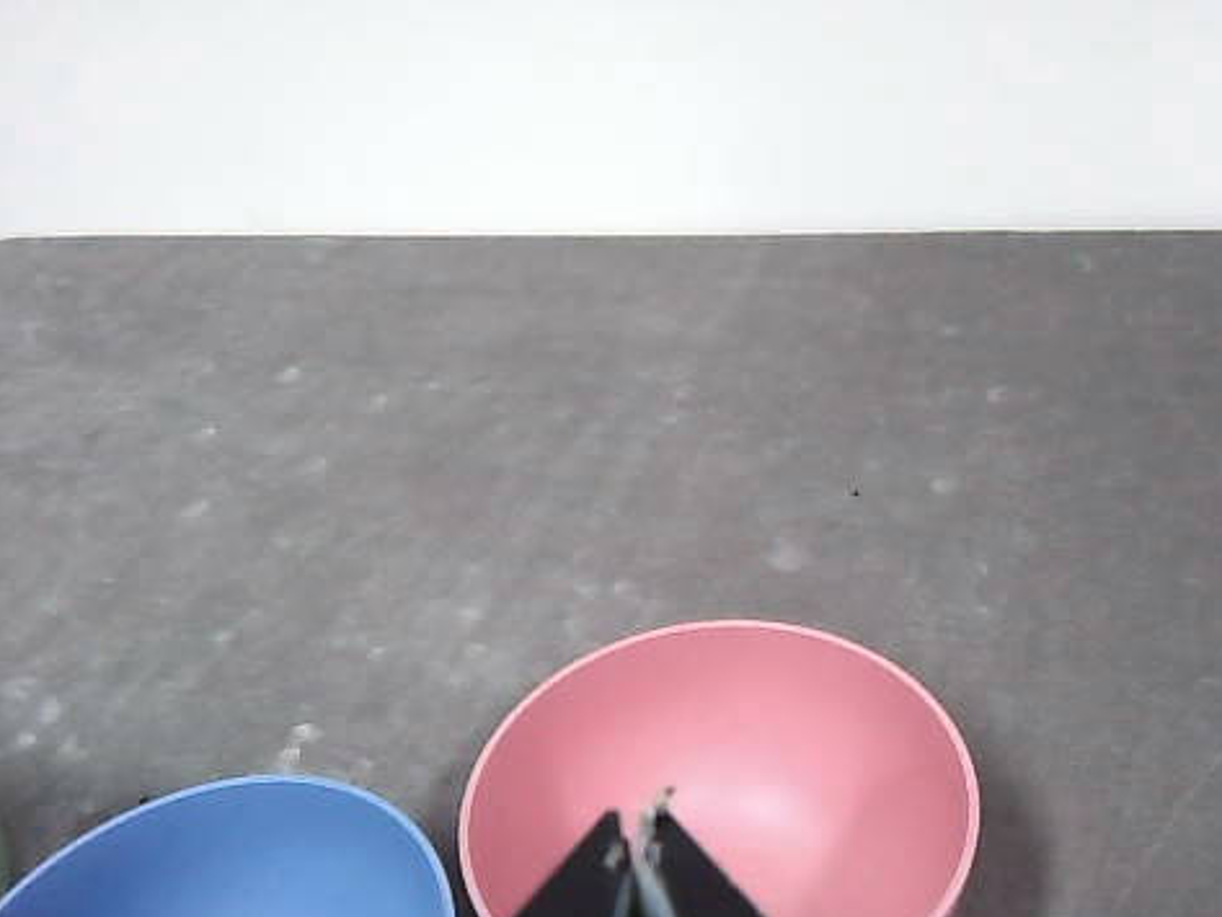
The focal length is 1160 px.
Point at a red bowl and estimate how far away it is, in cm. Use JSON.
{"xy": [812, 763], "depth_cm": 39.7}
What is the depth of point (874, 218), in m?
0.762
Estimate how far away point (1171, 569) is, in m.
0.484
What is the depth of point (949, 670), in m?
0.458
